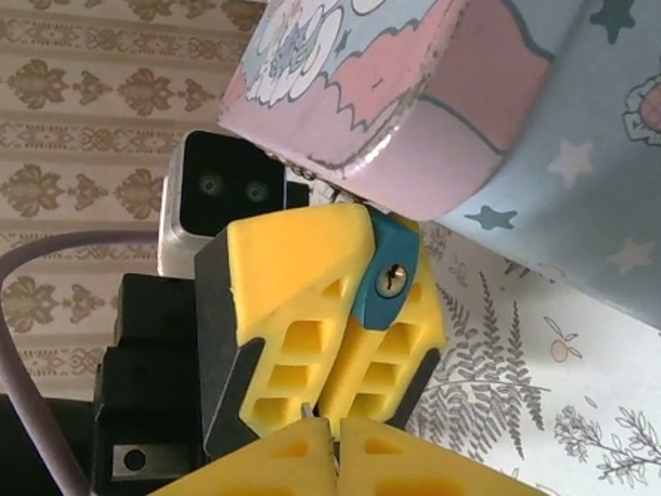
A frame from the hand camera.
Looking through the camera, the point at <565, 376> is about two hundred eight millimetres away.
Seen from the camera, the small bluish-teal padlock located at <386, 276> lies at a depth of one hundred thirty-five millimetres.
distance from the small bluish-teal padlock located at <386, 276> to the point at <583, 25> is roughly seventy-six millimetres
Between the point at <42, 115> and the point at <2, 490>, the greater distance from the camera belongs to the point at <42, 115>.
The distance between the camera and the point at <155, 376> comes out to one hundred seventy-five millimetres.
The z-distance from the camera to the point at <364, 149> is seventy-two millimetres.
